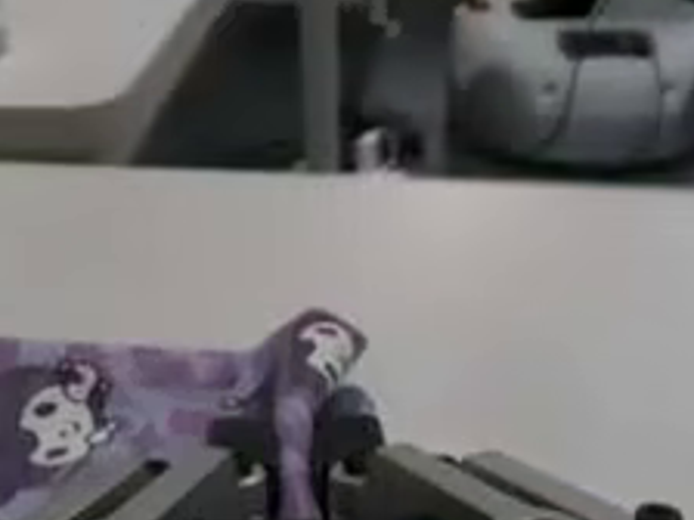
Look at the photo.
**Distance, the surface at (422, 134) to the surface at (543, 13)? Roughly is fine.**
Approximately 0.4 m.

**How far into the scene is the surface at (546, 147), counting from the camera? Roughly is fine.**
Approximately 2.0 m.

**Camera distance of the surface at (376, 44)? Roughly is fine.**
Approximately 2.8 m.

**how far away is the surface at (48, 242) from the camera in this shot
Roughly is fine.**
Approximately 0.4 m.

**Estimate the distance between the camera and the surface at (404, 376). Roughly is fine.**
Approximately 0.3 m.

